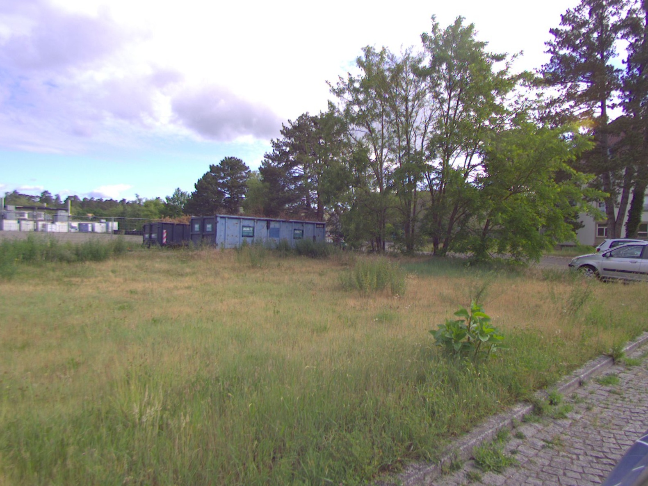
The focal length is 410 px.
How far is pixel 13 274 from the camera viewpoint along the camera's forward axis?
9528 millimetres

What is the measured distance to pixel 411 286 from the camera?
426 inches

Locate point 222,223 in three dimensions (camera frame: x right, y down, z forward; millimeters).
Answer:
(-4413, -817, 17644)

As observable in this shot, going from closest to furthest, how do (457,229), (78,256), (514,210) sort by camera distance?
1. (78,256)
2. (514,210)
3. (457,229)

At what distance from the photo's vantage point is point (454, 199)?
1784 cm

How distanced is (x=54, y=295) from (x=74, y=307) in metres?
1.35

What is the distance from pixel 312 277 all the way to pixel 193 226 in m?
9.99

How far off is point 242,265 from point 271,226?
20.4ft

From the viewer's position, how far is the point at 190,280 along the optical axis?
10613 mm

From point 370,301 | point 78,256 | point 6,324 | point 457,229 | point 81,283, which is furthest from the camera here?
point 457,229

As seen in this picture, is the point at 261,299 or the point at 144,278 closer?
the point at 261,299

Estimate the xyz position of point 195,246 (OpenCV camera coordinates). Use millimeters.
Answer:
(-4869, 116, 15449)

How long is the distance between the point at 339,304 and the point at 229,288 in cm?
295

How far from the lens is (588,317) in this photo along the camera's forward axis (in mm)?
7062

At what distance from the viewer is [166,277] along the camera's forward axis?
11.2 meters

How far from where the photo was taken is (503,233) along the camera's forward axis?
48.8 ft

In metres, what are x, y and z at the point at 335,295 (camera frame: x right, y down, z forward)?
(0.24, 1.08, 8.65)

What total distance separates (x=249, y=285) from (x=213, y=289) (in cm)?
96

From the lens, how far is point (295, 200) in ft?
176

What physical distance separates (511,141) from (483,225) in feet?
13.2

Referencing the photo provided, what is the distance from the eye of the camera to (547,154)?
512 inches

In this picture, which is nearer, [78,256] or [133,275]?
[133,275]

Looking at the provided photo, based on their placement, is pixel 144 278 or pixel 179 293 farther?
pixel 144 278
